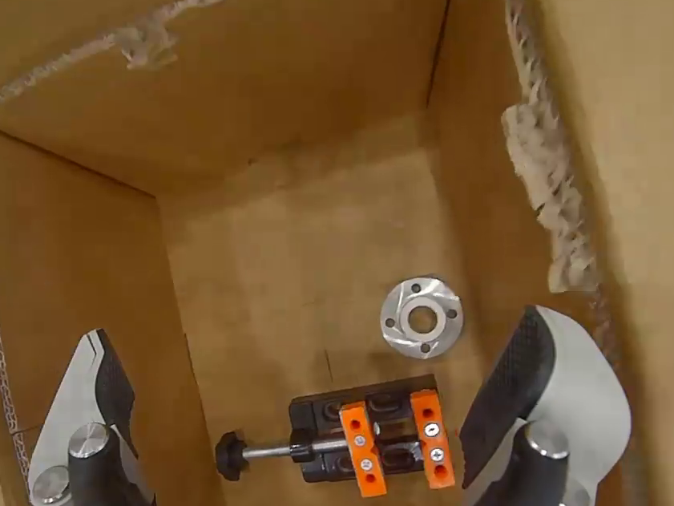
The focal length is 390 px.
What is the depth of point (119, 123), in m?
0.207
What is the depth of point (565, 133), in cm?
11.5
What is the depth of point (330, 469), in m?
0.266
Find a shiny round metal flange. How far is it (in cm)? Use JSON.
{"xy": [422, 313], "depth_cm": 27.2}
